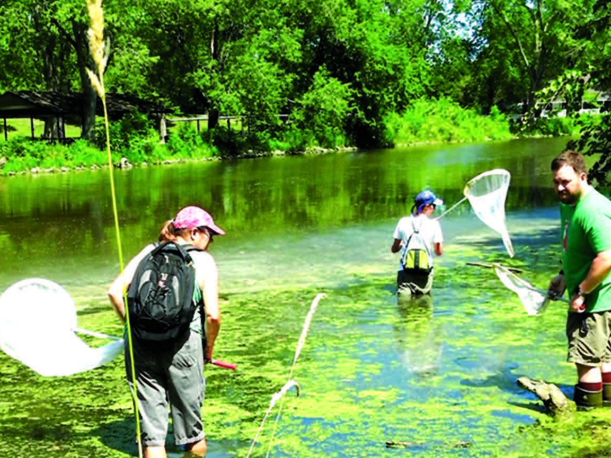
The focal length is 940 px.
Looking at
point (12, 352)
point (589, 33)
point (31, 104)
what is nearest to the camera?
point (12, 352)

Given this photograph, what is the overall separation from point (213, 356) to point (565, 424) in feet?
11.0

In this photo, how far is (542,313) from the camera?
979 cm

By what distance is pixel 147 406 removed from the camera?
16.8 feet

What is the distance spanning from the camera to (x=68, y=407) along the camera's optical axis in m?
6.80

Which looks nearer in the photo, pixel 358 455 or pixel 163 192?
pixel 358 455

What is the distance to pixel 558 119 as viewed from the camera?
226 feet

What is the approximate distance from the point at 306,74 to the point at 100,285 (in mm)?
50203

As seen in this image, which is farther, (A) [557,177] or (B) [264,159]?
(B) [264,159]

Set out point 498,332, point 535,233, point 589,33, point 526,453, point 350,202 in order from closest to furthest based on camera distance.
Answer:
point 526,453
point 498,332
point 589,33
point 535,233
point 350,202

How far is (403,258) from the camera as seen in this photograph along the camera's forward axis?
33.6 ft

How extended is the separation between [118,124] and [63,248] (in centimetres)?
3308

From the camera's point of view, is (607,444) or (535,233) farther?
(535,233)

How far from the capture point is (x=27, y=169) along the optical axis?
41.5 m

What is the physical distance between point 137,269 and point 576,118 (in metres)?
10.1

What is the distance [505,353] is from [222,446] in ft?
10.4

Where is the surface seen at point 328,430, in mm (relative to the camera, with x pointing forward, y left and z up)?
(6130, -152, -1314)

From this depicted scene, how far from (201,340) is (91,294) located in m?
7.10

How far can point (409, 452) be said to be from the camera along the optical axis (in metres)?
5.66

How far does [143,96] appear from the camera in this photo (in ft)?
230

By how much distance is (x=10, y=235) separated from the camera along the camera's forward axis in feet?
61.6

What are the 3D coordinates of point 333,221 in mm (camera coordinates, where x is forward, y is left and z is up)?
(19542, -584, 154)

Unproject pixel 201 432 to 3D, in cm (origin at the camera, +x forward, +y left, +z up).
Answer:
(542, 60, -118)
